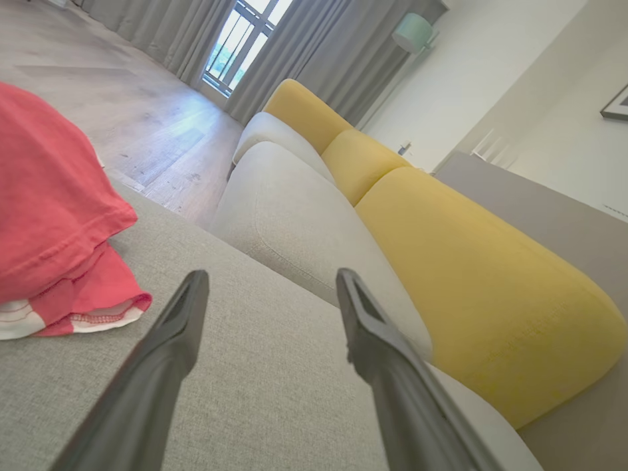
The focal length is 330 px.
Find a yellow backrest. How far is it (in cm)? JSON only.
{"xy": [525, 324], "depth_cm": 69.6}
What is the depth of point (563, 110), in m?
1.605
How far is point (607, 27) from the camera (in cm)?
148.1
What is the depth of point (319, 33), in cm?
310.7
